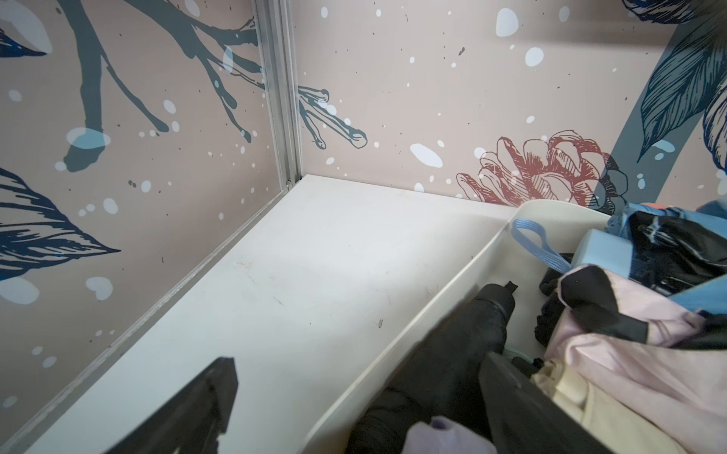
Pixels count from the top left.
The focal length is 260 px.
| required lateral move for the storage box at (x=445, y=310) | right |
| the storage box at (x=445, y=310) ahead of fingertips along the approach axis (millimetres) | 74 |
